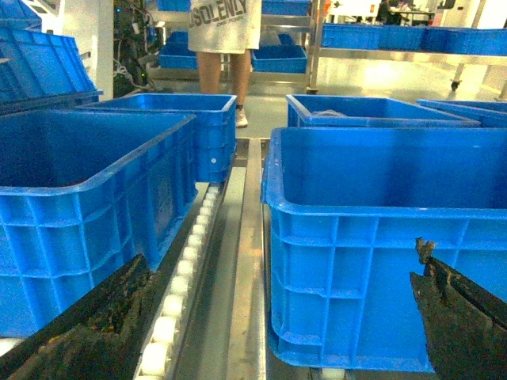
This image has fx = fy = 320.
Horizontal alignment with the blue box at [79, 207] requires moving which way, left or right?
left
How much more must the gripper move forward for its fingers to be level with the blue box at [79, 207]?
13.2 cm
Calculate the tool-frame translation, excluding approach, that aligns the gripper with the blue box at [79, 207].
14.7 cm left, 6.1 cm down
